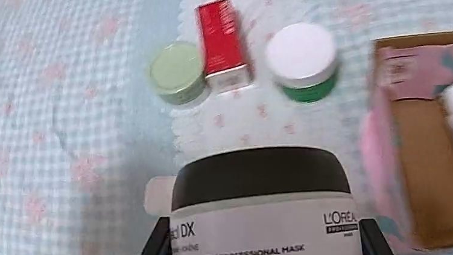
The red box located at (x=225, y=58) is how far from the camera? 39.0cm
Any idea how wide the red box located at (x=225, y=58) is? 4.3cm
